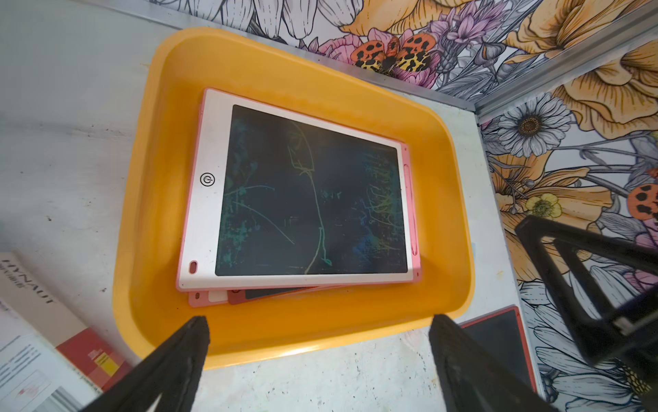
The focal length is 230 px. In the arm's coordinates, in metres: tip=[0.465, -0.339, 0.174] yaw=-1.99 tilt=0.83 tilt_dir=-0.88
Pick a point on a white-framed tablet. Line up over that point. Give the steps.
White-framed tablet: at (300, 203)
Spot straight below the gripper: (255, 292)
Error right in the picture ≈ 0.042 m
Error up in the picture ≈ 0.085 m
Picture right, in the arm's axes = (cos(yaw), sin(yaw)) = (cos(-1.99), sin(-1.99)) = (-0.407, -0.913)
Picture up, in the arm's axes = (-sin(yaw), cos(yaw)) = (0.913, -0.407)
Move = error right · picture right + error up · picture up = 0.042 · (-0.407, -0.913) + 0.085 · (0.913, -0.407) = (0.061, -0.073) m
Target = tip + move = (0.465, -0.339) + (0.061, -0.073) = (0.526, -0.412) m
Distance to move = √(0.061² + (-0.073)²) = 0.095 m
Lined up before the move (within 0.02 m)? 0.095 ≥ 0.02, so no
